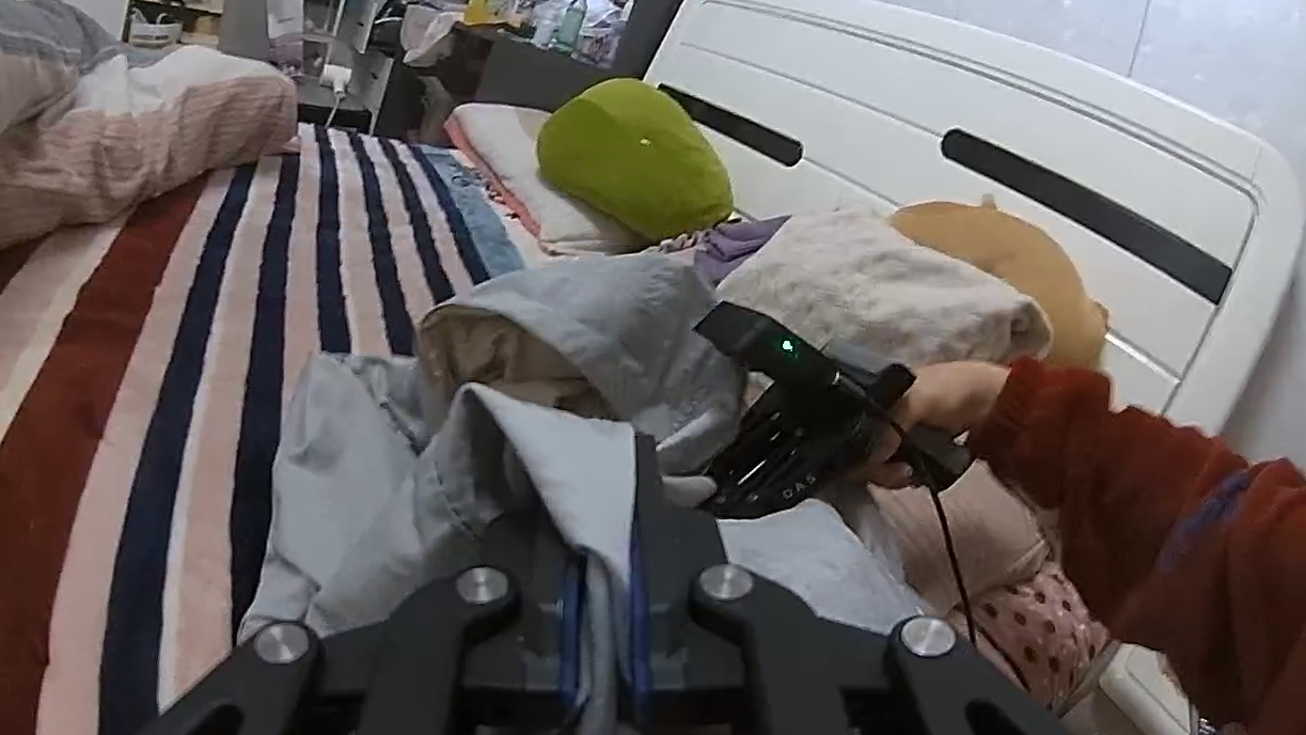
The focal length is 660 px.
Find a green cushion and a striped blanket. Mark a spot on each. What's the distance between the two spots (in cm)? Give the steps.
Green cushion: pixel (625, 150), depth ≈ 103.9 cm
Striped blanket: pixel (84, 391), depth ≈ 36.8 cm
Offset in the image plane ≈ 51.4 cm
Depth offset = 103.9 − 36.8 = 67.1 cm
Distance = √(offset in the image plane² + depth offset²) = √(51.4² + 67.1²) = 84.5 cm
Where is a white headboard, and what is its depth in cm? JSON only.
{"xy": [987, 92], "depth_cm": 91.4}
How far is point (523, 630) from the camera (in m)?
0.072
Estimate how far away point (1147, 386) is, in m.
0.639
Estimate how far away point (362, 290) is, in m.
0.708
